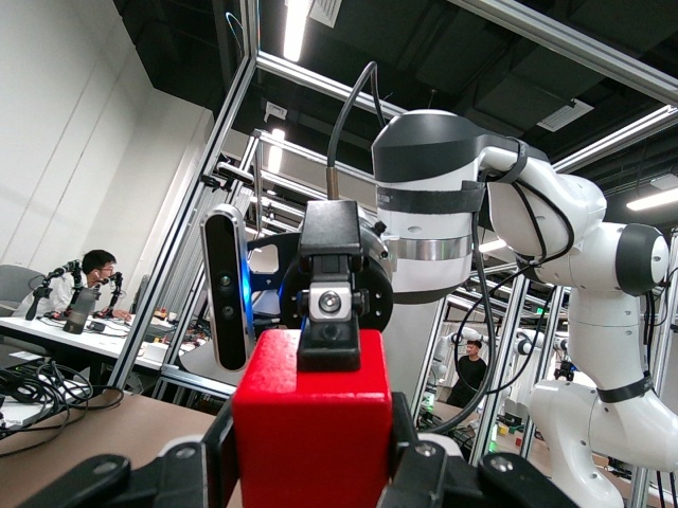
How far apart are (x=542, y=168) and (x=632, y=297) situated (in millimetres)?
256

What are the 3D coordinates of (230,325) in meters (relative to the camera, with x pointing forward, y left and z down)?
(0.215, 0.059, 0.035)

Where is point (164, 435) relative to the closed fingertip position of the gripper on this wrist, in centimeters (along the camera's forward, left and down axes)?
(82.3, 42.0, 36.7)

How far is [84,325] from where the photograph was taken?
181.7cm

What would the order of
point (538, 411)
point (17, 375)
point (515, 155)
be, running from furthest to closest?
point (17, 375), point (538, 411), point (515, 155)

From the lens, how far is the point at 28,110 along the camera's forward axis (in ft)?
9.064

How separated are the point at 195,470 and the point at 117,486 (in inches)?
0.74

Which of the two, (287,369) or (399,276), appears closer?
(287,369)

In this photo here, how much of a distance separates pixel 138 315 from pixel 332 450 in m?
1.196

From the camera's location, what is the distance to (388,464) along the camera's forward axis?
12.9 centimetres

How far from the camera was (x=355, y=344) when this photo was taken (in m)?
0.134

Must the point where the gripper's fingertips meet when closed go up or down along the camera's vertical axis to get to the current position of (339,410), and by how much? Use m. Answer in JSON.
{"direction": "up", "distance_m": 0.017}

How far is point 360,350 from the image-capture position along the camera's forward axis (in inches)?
5.31

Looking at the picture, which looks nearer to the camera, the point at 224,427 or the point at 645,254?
the point at 224,427

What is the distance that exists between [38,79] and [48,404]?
9.169 ft

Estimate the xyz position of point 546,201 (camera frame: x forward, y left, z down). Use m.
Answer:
(0.508, -0.253, -0.071)

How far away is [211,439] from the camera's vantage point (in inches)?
4.85

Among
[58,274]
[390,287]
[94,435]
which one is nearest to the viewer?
[390,287]

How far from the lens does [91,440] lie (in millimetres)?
841

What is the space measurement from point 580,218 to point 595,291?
0.143 metres

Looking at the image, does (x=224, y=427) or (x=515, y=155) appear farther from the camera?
(x=515, y=155)

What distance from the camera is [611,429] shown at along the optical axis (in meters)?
0.662

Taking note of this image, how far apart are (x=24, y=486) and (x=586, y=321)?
89.6 cm

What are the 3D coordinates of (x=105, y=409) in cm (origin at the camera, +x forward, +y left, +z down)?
(103.2, 60.1, 38.2)

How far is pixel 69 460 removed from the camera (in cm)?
74.1

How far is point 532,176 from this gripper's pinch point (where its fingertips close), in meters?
0.435

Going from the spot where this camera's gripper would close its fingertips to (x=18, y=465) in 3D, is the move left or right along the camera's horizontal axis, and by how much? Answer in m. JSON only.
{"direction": "left", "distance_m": 0.529}
